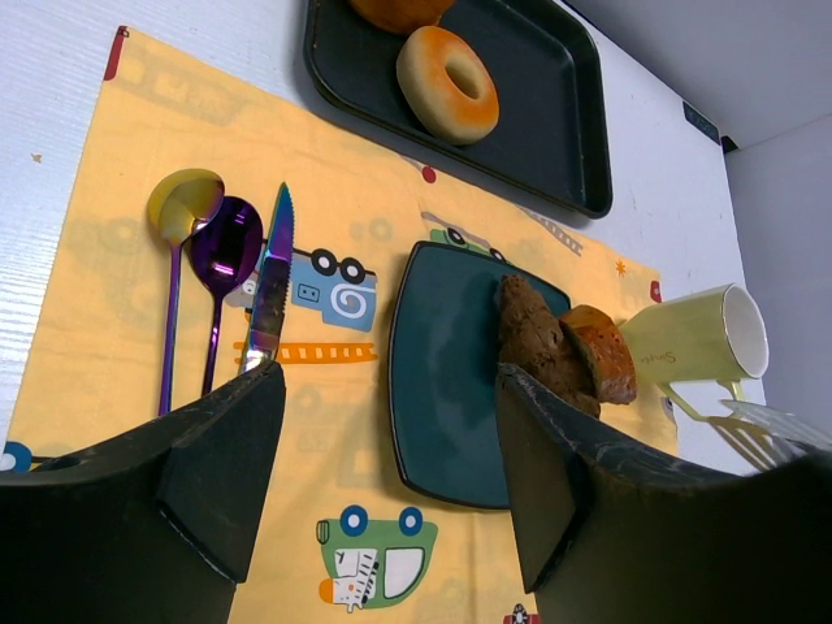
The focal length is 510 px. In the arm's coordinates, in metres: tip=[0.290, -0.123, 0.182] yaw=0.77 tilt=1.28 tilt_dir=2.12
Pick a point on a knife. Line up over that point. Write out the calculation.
Knife: at (276, 267)
Spot straight below the gripper: (214, 424)
Error right in the picture ≈ 0.023 m
Error up in the picture ≈ 0.097 m
Picture right, in the arm's axes = (cos(yaw), sin(yaw)) = (cos(0.77), sin(0.77)) = (0.718, 0.696)
Picture up, in the arm's axes = (-sin(yaw), cos(yaw)) = (-0.696, 0.718)
Move = error right × picture right + error up × picture up = 0.023 × (0.718, 0.696) + 0.097 × (-0.696, 0.718) = (-0.051, 0.086) m
Goal = tip + move = (0.290, -0.123) + (-0.051, 0.086) = (0.239, -0.037) m
Distance to move = √((-0.051)² + 0.086²) = 0.100 m
Lined up to begin with (within 0.02 m)? 0.100 ≥ 0.02, so no
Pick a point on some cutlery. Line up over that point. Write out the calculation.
Cutlery: at (226, 246)
Spot straight below the gripper: (214, 424)
Error right in the picture ≈ -0.012 m (measured in the arm's xy plane; from this camera angle, the point appears right of the landing spot)
Error up in the picture ≈ 0.095 m
Picture right, in the arm's axes = (cos(yaw), sin(yaw)) = (cos(0.77), sin(0.77)) = (0.718, 0.696)
Picture up, in the arm's axes = (-sin(yaw), cos(yaw)) = (-0.696, 0.718)
Move = error right × picture right + error up × picture up = -0.012 × (0.718, 0.696) + 0.095 × (-0.696, 0.718) = (-0.075, 0.060) m
Goal = tip + move = (0.290, -0.123) + (-0.075, 0.060) = (0.215, -0.063) m
Distance to move = √((-0.075)² + 0.060²) = 0.096 m
Lined up to begin with (within 0.02 m)? 0.096 ≥ 0.02, so no
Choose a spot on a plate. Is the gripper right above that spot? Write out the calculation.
Plate: at (446, 317)
Spot straight below the gripper: (214, 424)
Error right in the picture ≈ 0.147 m
Error up in the picture ≈ 0.084 m
Picture right, in the arm's axes = (cos(yaw), sin(yaw)) = (cos(0.77), sin(0.77)) = (0.718, 0.696)
Picture up, in the arm's axes = (-sin(yaw), cos(yaw)) = (-0.696, 0.718)
Move = error right × picture right + error up × picture up = 0.147 × (0.718, 0.696) + 0.084 × (-0.696, 0.718) = (0.047, 0.163) m
Goal = tip + move = (0.290, -0.123) + (0.047, 0.163) = (0.337, 0.040) m
Distance to move = √(0.047² + 0.163²) = 0.170 m
Lined up (within 0.02 m)? 0.170 ≥ 0.02, so no
